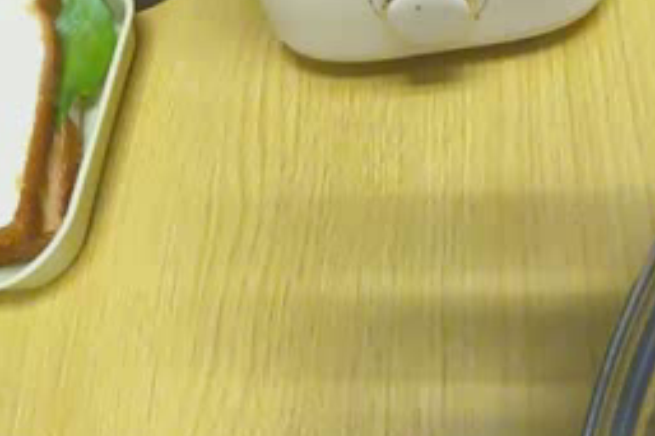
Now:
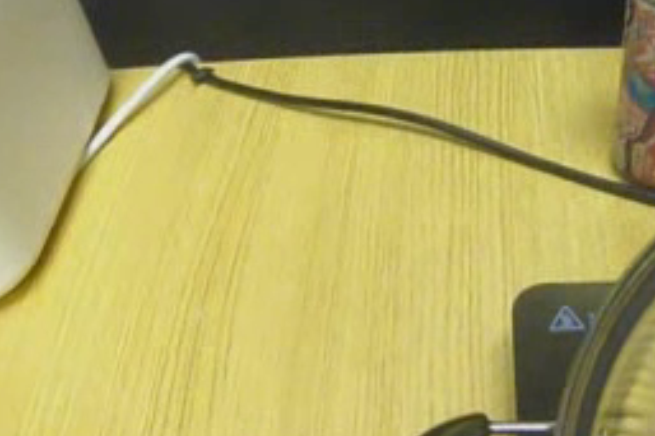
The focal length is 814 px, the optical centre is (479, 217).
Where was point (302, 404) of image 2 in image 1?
[304, 355]
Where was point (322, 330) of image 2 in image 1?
[326, 249]
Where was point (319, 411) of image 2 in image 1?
[327, 365]
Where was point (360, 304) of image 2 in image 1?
[375, 210]
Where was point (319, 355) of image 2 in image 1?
[324, 285]
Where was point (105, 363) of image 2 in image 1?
[65, 309]
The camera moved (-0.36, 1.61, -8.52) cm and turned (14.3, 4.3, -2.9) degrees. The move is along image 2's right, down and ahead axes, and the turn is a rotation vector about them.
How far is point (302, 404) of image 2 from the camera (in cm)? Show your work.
Same point in image 1: (304, 355)
Lens distortion: too large to triangulate
Depth by eye ≈ 28.4 cm
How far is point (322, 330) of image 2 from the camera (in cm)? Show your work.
Same point in image 1: (326, 249)
Lens distortion: too large to triangulate
Depth by eye ≈ 30.9 cm
